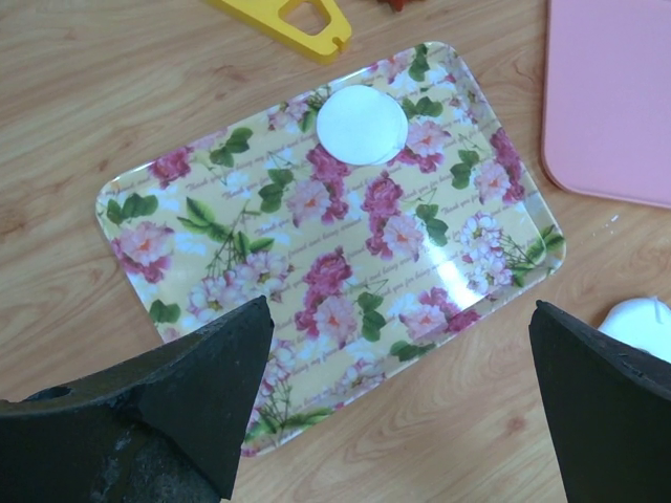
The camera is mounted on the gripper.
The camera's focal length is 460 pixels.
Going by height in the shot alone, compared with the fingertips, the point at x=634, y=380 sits lower.
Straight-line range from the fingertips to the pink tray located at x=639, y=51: 41 cm.
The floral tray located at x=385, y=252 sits 20 cm from the gripper's fingertips.
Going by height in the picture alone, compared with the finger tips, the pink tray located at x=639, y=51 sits higher.
